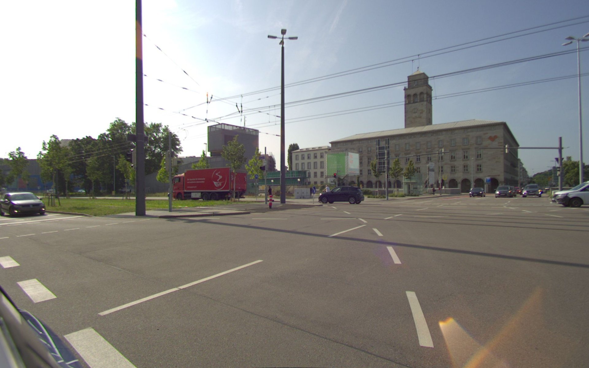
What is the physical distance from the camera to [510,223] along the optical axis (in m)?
11.0

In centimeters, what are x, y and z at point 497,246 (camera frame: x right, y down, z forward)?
(475, 140, 700)

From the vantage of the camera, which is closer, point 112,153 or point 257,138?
point 257,138

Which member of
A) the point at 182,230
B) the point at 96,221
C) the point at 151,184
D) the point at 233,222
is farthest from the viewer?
the point at 151,184

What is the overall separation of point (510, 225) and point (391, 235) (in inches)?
190

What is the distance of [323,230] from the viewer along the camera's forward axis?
390 inches

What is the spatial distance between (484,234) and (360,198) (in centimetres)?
1725

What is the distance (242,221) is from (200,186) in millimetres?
23631

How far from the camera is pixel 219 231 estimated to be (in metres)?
10.0

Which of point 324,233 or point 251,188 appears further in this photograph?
point 251,188

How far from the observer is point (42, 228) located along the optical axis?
1262 cm

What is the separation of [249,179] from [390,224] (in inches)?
934

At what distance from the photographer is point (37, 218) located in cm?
1746

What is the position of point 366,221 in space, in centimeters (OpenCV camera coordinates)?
(307, 148, 1220)

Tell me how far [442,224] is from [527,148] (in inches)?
1171

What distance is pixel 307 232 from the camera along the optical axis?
9.44 meters

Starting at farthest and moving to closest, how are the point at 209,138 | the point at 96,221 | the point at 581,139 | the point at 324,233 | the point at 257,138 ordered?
the point at 257,138 > the point at 209,138 > the point at 581,139 > the point at 96,221 > the point at 324,233

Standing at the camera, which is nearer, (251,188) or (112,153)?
(251,188)

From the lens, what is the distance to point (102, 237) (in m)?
9.53

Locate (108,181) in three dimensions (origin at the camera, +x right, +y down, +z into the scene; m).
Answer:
(-43.15, -0.44, 72.76)

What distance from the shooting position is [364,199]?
2570cm

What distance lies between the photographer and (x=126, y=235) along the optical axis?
9.73m

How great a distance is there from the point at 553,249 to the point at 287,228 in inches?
271
